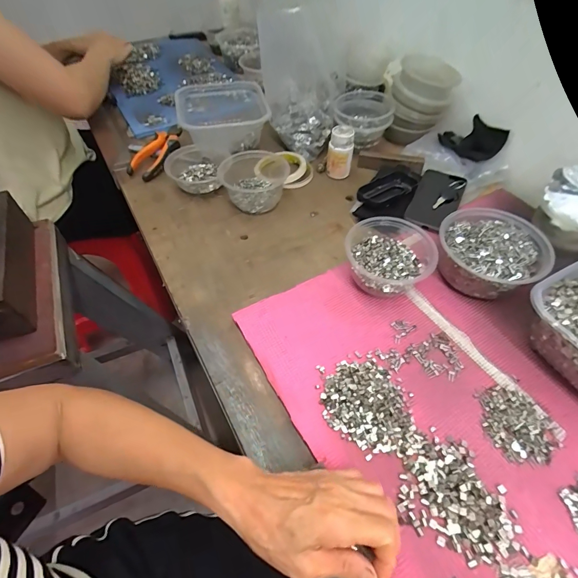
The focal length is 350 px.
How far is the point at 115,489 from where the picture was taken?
81.3 centimetres

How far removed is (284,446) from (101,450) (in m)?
0.175

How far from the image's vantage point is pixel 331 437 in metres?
0.364

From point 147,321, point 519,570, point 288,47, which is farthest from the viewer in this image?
point 147,321

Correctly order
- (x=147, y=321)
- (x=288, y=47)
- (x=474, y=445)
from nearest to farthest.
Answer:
(x=474, y=445), (x=288, y=47), (x=147, y=321)

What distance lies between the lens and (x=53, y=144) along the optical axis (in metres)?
0.767

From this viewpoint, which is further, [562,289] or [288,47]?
[288,47]

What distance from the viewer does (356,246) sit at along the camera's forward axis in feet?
1.585

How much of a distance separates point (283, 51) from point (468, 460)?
0.713 metres

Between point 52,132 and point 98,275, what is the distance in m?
0.318

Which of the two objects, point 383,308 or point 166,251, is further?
point 166,251

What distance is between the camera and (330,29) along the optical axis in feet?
2.254

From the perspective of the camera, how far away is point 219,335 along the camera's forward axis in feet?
1.493

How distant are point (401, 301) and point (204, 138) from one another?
446 mm

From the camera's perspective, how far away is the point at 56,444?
0.314m

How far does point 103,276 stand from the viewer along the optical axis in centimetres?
75.3

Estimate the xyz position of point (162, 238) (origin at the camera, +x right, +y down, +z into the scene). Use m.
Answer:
(-0.205, -0.083, 0.564)

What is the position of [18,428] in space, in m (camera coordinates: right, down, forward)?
(-0.235, 0.121, 0.303)

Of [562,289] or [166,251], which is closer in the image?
[562,289]

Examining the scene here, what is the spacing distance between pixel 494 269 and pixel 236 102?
25.45 inches

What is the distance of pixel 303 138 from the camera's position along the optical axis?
669mm

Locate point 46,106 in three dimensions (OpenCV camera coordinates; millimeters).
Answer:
(-558, -420, 801)

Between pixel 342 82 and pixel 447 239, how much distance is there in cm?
44.0
